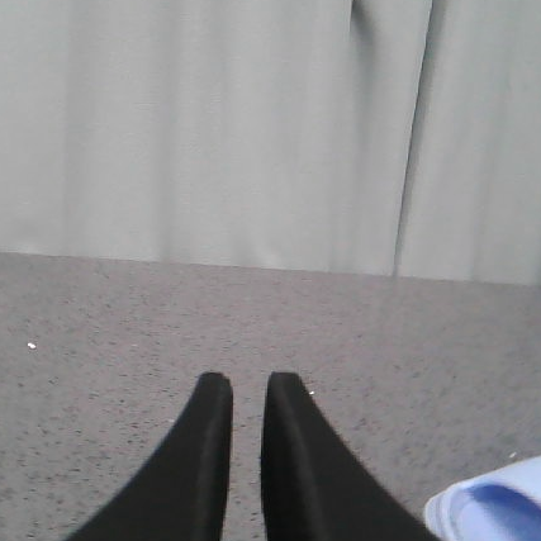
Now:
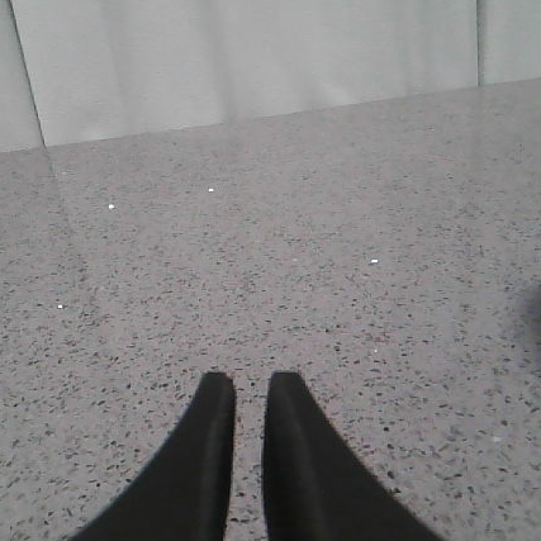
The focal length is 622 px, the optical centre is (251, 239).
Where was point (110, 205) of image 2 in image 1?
[31, 344]
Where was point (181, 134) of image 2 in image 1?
[115, 267]
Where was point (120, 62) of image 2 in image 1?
[72, 189]
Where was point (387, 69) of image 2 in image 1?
[316, 244]
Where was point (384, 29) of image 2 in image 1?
[319, 210]
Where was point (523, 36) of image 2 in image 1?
[436, 242]
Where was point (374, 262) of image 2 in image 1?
hidden
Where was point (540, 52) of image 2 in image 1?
[448, 258]
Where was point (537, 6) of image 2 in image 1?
[451, 220]
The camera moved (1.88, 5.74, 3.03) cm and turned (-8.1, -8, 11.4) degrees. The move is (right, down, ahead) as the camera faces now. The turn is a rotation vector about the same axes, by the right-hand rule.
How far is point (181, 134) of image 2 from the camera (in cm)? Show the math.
Match in image 1: (115, 267)
Lens distortion: small
With the camera's turn undone = (115, 267) rotated by (8.1, 8, -11.4) degrees = (203, 197)
Shift in y = 197 - 134 = 63 px
Pixels from centre = 197 - 239 = -42 px
Depth = (focal length · move down - pixels from centre · move ahead) / shift = (622 · 5.74 - (-42) · 3.03) / 63 = (3570.28 - (-127.26)) / 63 = 3697.54 / 63 = 58.7 cm
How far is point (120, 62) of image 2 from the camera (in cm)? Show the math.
Match in image 1: (72, 189)
Lens distortion: small
With the camera's turn undone = (72, 189) rotated by (8.1, 8, -11.4) degrees = (145, 130)
Shift in y = 130 - 62 = 68 px
Pixels from centre = 130 - 239 = -109 px
Depth = (focal length · move down - pixels from centre · move ahead) / shift = (622 · 5.74 - (-109) · 3.03) / 68 = (3570.28 - (-330.27)) / 68 = 3900.55 / 68 = 57.4 cm
